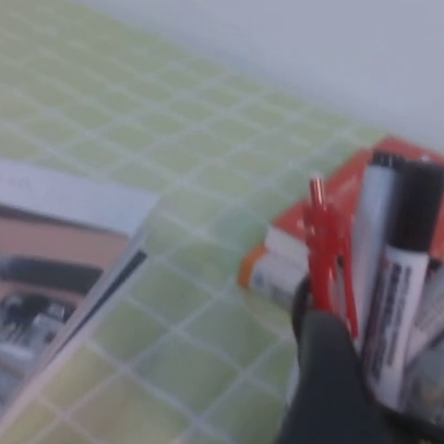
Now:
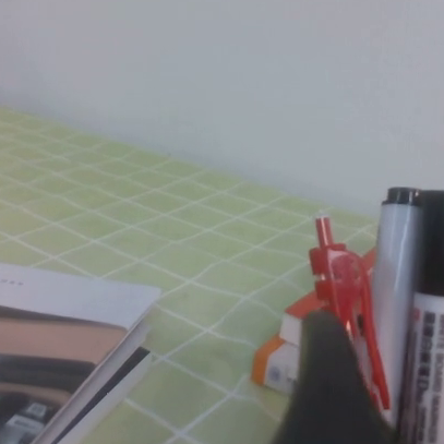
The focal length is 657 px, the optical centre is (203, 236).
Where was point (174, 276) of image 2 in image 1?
[166, 175]
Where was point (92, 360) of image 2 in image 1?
[101, 266]
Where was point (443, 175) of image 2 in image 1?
[426, 84]
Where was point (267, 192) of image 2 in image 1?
[255, 85]
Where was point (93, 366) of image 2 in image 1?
[102, 271]
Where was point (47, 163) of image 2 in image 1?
[35, 37]
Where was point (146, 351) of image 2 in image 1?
[145, 254]
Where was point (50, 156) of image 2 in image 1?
[38, 29]
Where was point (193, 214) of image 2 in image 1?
[184, 107]
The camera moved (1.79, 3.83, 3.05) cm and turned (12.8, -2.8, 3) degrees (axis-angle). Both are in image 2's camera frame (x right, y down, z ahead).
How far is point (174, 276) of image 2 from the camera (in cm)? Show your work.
Same point in image 1: (166, 175)
Lens distortion: small
Corrected for the turn = (166, 175) rotated by (-12.8, 2.8, -3) degrees = (199, 324)
Disparity in y = 324 - 276 = 48 px
Pixels from centre = 324 - 236 = 88 px
Depth = (focal length * move down - pixels from centre * move ahead) / disparity = (657 * 3.83 - 88 * 3.05) / 48 = (2516.31 - 268.4) / 48 = 2247.91 / 48 = 46.8 cm
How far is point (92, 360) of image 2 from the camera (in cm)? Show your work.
Same point in image 1: (101, 266)
Lens distortion: small
Corrected for the turn = (101, 266) rotated by (-12.8, 2.8, -3) degrees = (136, 421)
Disparity in y = 421 - 360 = 61 px
Pixels from centre = 421 - 236 = 185 px
Depth = (focal length * move down - pixels from centre * move ahead) / disparity = (657 * 3.83 - 185 * 3.05) / 61 = (2516.31 - 564.25) / 61 = 1952.06 / 61 = 32.0 cm
